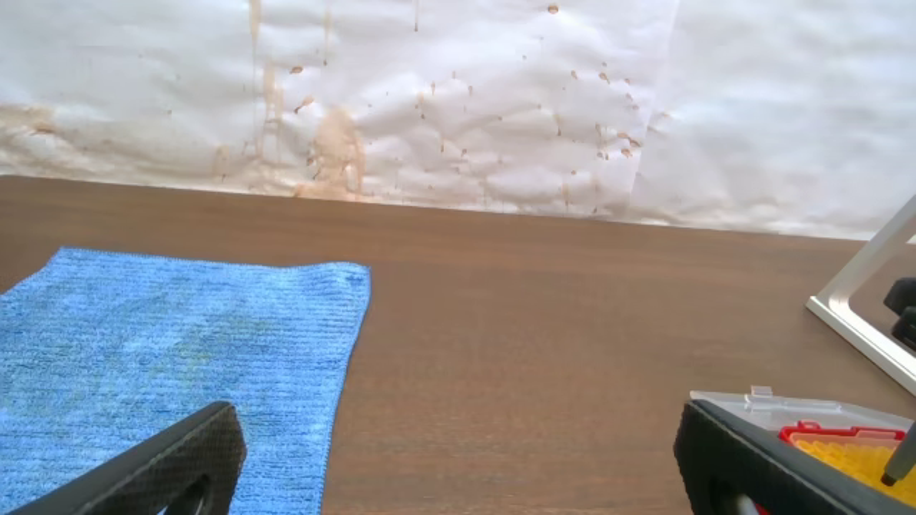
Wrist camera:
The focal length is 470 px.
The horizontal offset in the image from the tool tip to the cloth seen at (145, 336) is 240 mm left.
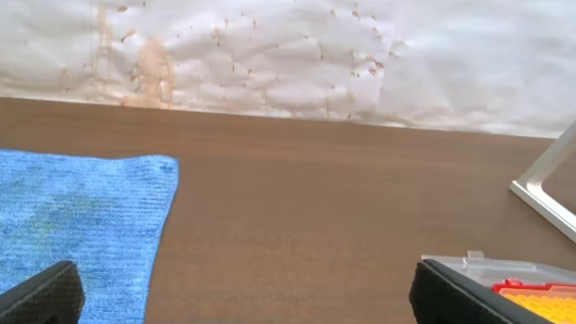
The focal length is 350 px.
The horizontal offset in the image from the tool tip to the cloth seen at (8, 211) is 240 mm left.
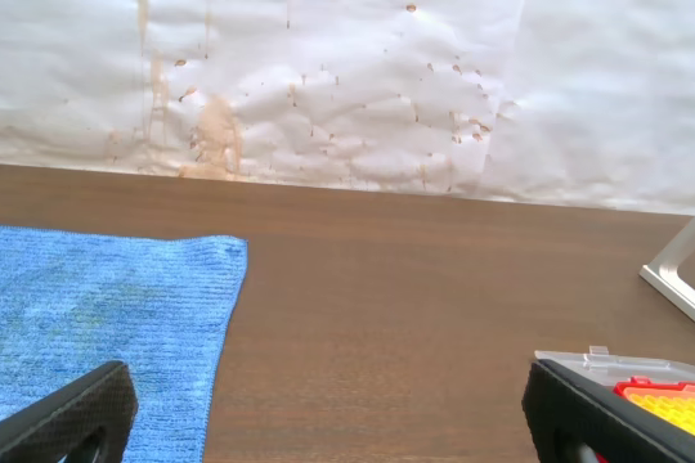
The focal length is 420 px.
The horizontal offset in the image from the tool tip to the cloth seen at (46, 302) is 240 mm left.
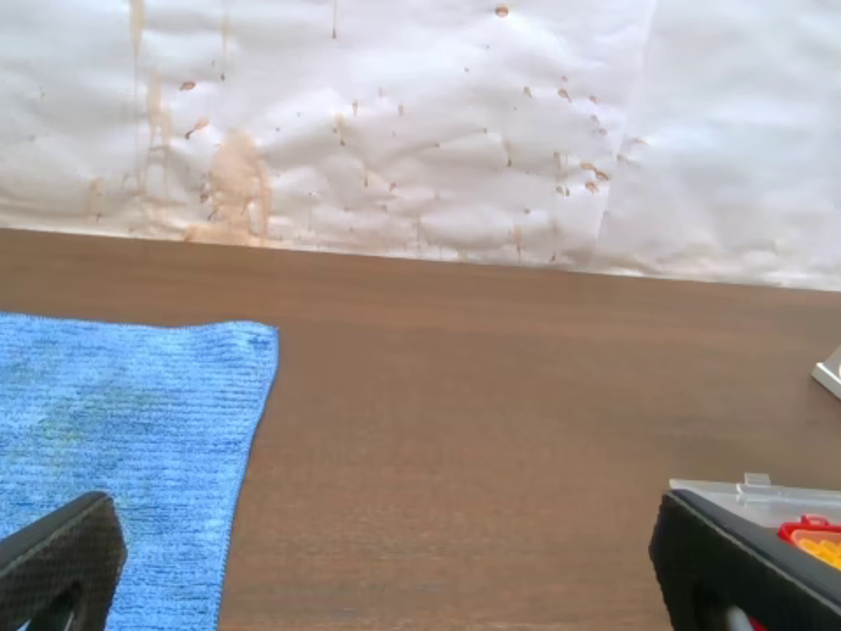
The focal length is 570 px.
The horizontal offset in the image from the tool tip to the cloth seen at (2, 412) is 240 mm left.
